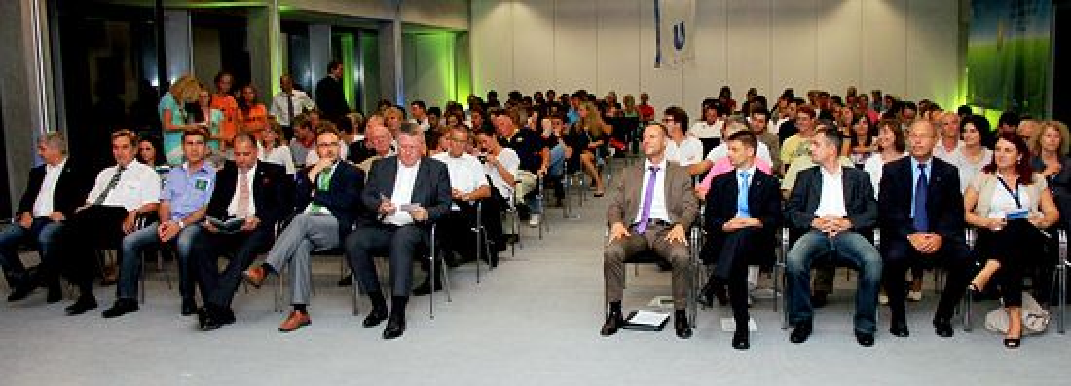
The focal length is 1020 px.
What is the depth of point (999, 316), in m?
5.72
